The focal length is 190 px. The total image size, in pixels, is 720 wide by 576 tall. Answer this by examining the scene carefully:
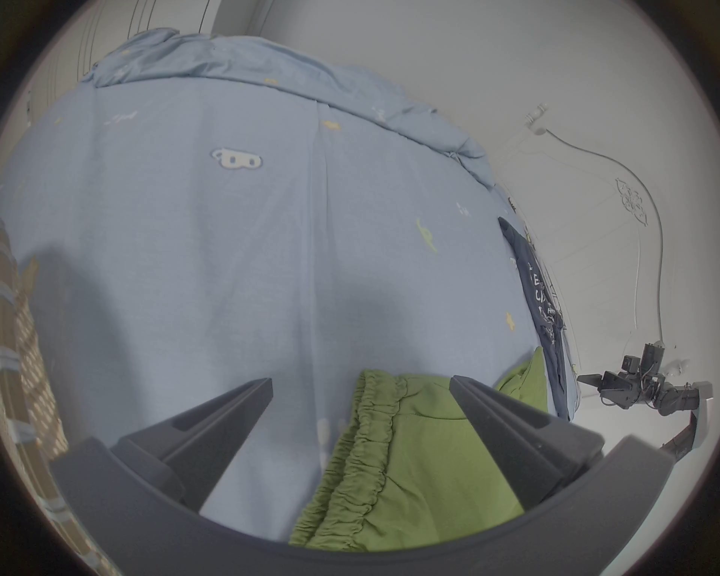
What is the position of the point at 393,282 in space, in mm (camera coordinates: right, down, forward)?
(31, -5, 180)

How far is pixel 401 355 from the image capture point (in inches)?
6.04

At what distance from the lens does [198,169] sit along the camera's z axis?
0.409 ft

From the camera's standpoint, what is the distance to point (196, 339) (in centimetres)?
8.9

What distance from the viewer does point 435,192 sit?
1.066ft

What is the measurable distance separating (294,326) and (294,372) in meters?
0.029

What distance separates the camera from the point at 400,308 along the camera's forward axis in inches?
6.80

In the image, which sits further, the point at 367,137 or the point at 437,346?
the point at 367,137

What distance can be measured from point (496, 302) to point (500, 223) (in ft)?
1.201

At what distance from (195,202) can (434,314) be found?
23.8cm

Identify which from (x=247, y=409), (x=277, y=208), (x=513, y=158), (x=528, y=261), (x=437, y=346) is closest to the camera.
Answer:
(x=247, y=409)

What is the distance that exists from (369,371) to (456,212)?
13.71 inches

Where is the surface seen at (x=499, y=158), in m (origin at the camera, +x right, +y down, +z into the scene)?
(0.818, -0.761, 0.851)

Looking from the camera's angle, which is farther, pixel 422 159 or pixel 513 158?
pixel 513 158

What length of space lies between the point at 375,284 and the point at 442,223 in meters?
0.192

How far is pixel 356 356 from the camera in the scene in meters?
0.135

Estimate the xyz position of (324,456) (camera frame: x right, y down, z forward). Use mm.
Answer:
(-22, 105, 96)

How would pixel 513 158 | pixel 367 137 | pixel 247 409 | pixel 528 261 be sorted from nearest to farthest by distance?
1. pixel 247 409
2. pixel 367 137
3. pixel 528 261
4. pixel 513 158

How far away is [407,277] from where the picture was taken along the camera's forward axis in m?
0.193

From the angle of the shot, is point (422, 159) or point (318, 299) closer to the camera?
point (318, 299)

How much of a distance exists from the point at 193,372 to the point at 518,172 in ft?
4.430

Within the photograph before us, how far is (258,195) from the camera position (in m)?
0.146

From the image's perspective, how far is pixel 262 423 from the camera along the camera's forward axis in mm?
89
